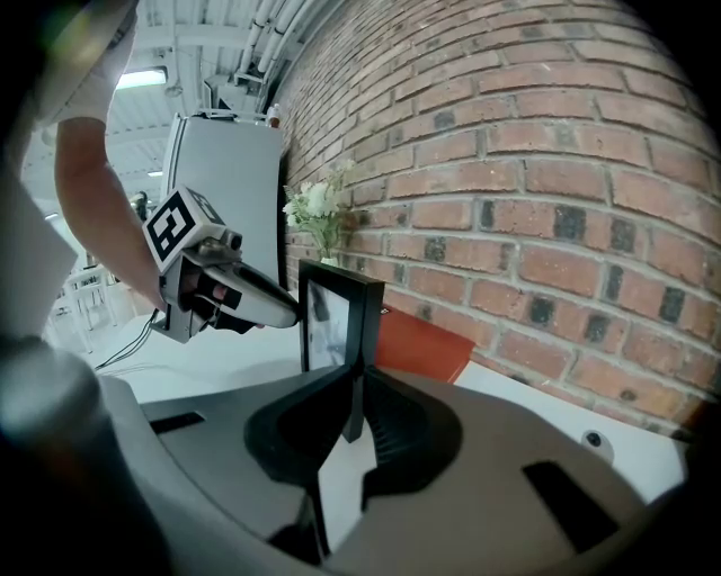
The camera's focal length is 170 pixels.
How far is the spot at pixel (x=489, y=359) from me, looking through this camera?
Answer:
~21.8 centimetres
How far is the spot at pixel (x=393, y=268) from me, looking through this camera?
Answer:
~35.1 centimetres
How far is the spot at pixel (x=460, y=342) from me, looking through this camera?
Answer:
~23.5 centimetres
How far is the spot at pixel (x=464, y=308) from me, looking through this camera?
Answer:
~24.7 centimetres
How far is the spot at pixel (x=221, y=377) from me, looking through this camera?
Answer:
~17.8 centimetres
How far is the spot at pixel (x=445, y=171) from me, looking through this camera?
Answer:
~23.4 centimetres
